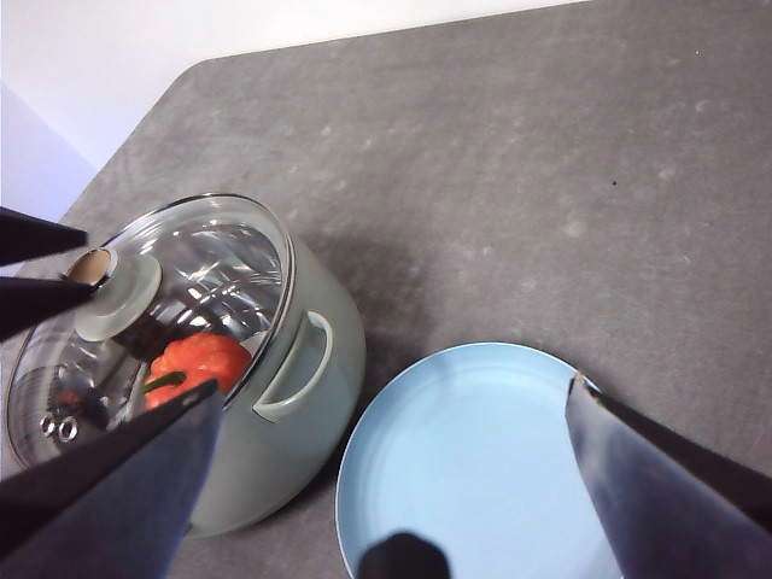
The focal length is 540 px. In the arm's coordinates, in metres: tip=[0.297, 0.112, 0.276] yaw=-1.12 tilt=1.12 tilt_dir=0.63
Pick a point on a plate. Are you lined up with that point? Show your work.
Plate: at (471, 460)
Going straight down, the gripper lands: below the picture
Error right in the picture ≈ -0.033 m
Error up in the picture ≈ 0.094 m
Picture right, in the arm's axes = (cos(yaw), sin(yaw)) = (cos(-1.12), sin(-1.12)) = (0.436, -0.900)
Picture up, in the arm's axes = (-sin(yaw), cos(yaw)) = (0.900, 0.436)
Move = error right × picture right + error up × picture up = -0.033 × (0.436, -0.900) + 0.094 × (0.900, 0.436) = (0.070, 0.071) m
Target = tip + move = (0.297, 0.112) + (0.070, 0.071) = (0.367, 0.183) m
Length of the move = √(0.070² + 0.071²) = 0.100 m
Lined up (within 0.02 m)? 0.100 ≥ 0.02, so no
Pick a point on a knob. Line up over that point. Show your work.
Knob: at (121, 296)
Going straight down, the gripper lands: below the picture
Error right in the picture ≈ -0.214 m
Error up in the picture ≈ 0.156 m
Picture right, in the arm's axes = (cos(yaw), sin(yaw)) = (cos(-1.12), sin(-1.12)) = (0.436, -0.900)
Picture up, in the arm's axes = (-sin(yaw), cos(yaw)) = (0.900, 0.436)
Move = error right × picture right + error up × picture up = -0.214 × (0.436, -0.900) + 0.156 × (0.900, 0.436) = (0.047, 0.261) m
Target = tip + move = (0.297, 0.112) + (0.047, 0.261) = (0.344, 0.373) m
Length of the move = √(0.047² + 0.261²) = 0.265 m
Lined up to begin with (within 0.02 m)? 0.265 ≥ 0.02, so no
